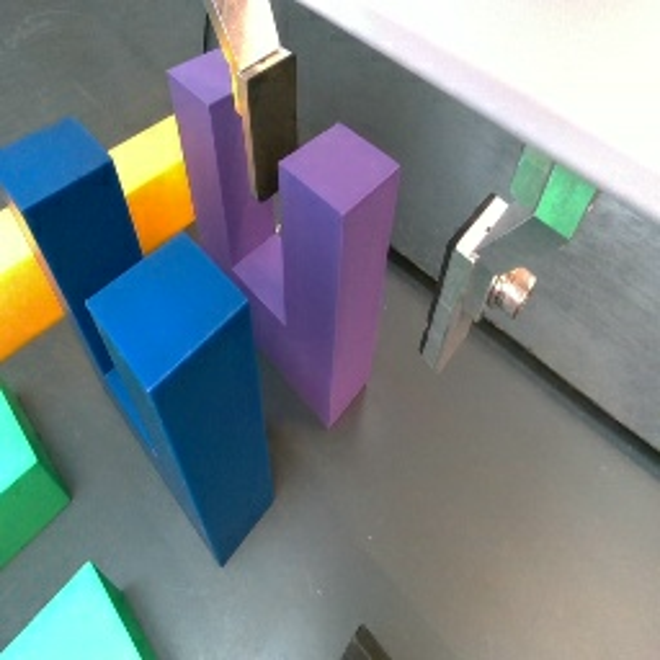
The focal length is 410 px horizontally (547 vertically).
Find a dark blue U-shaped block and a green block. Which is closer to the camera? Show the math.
Dark blue U-shaped block: at (176, 333), depth ≈ 9.9 cm
Green block: at (91, 617), depth ≈ 13.1 cm
Depths: 9.9 < 13.1
Answer: dark blue U-shaped block
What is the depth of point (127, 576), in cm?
16.5
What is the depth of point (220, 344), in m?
0.103
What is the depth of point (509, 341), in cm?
23.0
